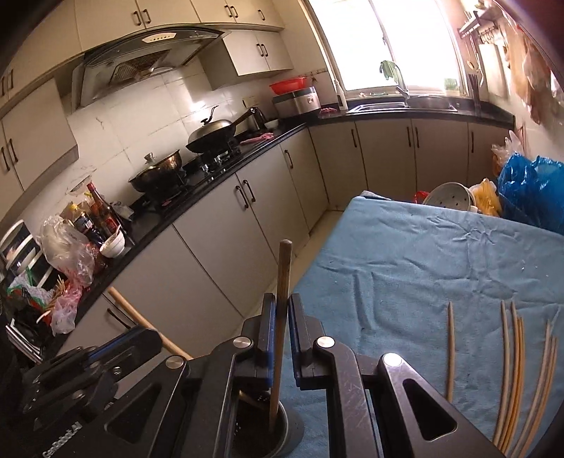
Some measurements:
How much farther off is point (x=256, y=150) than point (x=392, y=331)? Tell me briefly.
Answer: 82.2 centimetres, approximately.
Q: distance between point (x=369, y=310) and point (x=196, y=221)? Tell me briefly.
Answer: 76.6 centimetres
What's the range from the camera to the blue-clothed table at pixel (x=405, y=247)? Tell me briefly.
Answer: Estimated at 34.6 centimetres.
